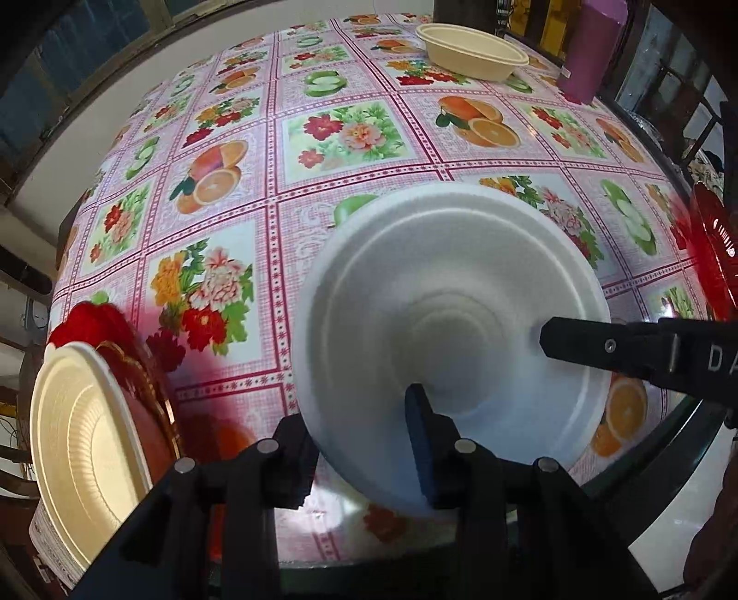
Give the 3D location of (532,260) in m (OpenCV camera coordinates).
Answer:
(0.076, -0.026, 0.110)

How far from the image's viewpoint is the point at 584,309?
95 millimetres

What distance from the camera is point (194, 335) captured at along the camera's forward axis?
0.152m

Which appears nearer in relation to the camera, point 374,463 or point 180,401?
point 374,463

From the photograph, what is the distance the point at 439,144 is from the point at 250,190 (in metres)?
0.150

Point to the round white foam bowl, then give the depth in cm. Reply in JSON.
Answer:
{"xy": [438, 277], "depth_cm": 12.6}

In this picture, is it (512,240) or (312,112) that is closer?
(512,240)

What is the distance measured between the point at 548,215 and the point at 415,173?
0.101 meters

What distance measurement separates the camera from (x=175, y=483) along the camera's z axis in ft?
0.176

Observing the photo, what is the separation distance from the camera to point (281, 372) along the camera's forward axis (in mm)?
141

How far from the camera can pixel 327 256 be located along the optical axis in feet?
0.326

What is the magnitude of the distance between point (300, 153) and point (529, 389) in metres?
0.222

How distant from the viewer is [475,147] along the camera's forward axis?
18.6 cm

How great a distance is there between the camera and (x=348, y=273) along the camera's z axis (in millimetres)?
105

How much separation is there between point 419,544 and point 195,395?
0.482ft

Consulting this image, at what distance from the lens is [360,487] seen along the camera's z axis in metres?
0.084

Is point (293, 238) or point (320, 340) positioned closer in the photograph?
point (320, 340)

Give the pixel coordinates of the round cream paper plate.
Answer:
(79, 439)

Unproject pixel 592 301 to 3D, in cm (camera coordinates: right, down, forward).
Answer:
(9.7, -0.7, 9.2)

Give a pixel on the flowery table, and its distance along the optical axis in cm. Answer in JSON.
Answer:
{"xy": [323, 93], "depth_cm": 22.5}
